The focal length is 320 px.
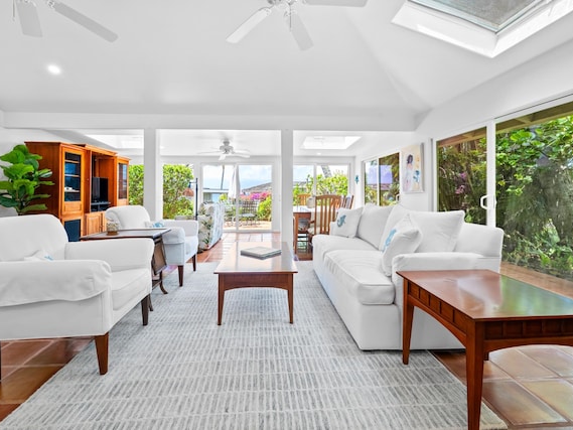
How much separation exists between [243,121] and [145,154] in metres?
1.61

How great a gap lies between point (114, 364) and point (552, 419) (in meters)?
2.32

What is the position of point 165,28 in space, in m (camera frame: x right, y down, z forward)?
(-1.41, -2.17, 3.71)

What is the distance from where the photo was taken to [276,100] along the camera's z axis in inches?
189

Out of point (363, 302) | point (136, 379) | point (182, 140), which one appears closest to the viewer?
point (136, 379)

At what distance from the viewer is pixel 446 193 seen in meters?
4.52

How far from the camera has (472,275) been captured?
6.22 ft

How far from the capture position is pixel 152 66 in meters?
4.17

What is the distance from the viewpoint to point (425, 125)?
194 inches

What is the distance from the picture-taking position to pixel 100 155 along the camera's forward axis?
6.36m

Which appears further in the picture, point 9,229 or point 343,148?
point 343,148

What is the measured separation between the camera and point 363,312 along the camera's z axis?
2103 mm

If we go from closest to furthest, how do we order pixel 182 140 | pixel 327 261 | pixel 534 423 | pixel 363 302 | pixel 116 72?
pixel 534 423 < pixel 363 302 < pixel 327 261 < pixel 116 72 < pixel 182 140

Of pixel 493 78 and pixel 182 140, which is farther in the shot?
pixel 182 140

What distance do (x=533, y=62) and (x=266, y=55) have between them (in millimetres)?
2823

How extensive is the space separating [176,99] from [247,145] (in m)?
2.89

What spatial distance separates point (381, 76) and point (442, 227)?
9.06ft

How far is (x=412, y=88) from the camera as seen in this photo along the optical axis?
4432 mm

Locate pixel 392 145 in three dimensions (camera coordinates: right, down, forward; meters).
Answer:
(2.04, -1.34, 6.23)

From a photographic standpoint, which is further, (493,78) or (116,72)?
(116,72)

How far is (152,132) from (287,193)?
232 cm

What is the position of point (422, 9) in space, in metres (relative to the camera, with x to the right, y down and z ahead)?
(1.38, -2.09, 3.29)

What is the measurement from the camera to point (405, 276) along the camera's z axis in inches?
73.8
